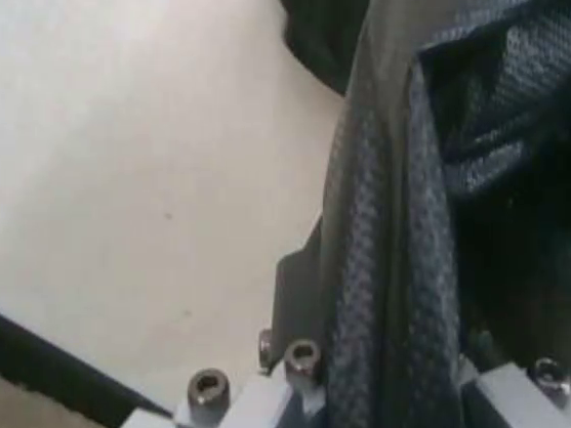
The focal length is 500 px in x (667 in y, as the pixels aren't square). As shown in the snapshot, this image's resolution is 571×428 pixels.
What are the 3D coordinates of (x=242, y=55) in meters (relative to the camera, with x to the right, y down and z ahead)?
(-0.028, -0.079, 0.337)

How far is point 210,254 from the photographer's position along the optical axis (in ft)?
1.418

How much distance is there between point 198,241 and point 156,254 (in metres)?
0.039

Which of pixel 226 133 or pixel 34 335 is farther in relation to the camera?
pixel 34 335

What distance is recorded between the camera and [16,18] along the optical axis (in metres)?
0.330

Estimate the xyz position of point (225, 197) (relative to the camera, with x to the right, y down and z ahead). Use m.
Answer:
(-0.047, -0.010, 0.400)

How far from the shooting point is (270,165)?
38.3 centimetres

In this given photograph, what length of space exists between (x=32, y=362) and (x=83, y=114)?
24.1 cm

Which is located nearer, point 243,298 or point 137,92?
point 137,92

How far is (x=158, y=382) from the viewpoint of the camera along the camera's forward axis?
0.530m

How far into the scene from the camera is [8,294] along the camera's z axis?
463 mm

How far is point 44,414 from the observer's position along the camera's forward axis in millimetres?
529

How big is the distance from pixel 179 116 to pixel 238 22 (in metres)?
0.072

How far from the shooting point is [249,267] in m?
0.441

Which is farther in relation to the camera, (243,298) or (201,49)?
(243,298)

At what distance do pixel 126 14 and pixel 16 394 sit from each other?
1.142 feet

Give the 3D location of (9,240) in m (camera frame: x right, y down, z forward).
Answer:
(-0.230, 0.017, 0.430)

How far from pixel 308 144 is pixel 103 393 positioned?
31.6cm

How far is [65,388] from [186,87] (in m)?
0.308

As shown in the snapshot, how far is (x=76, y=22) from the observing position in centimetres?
33.0

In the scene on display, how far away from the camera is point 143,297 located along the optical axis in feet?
1.515
